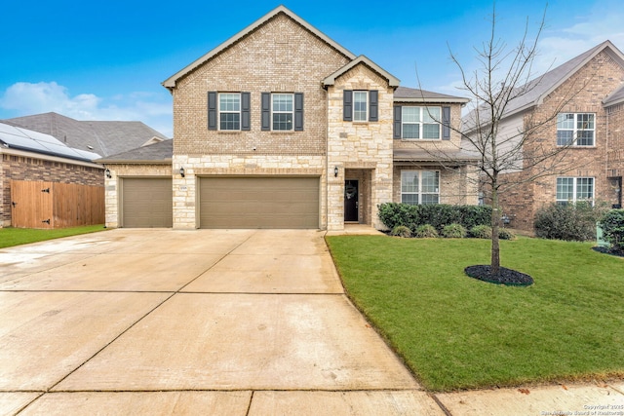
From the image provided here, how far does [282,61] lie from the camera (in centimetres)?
1236

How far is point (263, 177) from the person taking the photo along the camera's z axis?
12.6 meters

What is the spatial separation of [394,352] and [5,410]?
326 centimetres

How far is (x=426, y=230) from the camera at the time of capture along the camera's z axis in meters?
10.2

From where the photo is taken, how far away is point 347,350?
2939 millimetres

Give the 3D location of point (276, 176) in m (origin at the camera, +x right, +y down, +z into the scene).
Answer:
(-1.61, -1.41, 12.62)

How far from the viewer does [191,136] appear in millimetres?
12398

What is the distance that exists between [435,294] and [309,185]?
891cm

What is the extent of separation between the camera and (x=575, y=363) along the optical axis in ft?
8.46

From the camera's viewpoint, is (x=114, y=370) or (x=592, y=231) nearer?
(x=114, y=370)

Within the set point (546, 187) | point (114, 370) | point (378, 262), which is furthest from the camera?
point (546, 187)

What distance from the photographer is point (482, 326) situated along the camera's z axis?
333cm

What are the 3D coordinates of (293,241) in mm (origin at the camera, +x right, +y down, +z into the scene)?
(-622, 1144, 9609)

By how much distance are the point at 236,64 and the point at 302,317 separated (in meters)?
12.1

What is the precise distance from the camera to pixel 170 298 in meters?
4.33

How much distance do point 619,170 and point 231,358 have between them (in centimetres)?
1888

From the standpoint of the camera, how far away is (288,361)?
274 cm

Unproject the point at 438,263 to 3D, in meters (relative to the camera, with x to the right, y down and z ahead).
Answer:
(2.86, 1.26, 6.30)

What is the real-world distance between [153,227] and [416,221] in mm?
11782

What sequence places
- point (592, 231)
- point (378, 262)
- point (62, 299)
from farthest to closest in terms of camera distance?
point (592, 231)
point (378, 262)
point (62, 299)

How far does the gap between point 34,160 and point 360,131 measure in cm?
1631

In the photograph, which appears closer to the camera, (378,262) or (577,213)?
(378,262)

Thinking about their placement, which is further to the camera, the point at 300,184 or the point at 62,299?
the point at 300,184
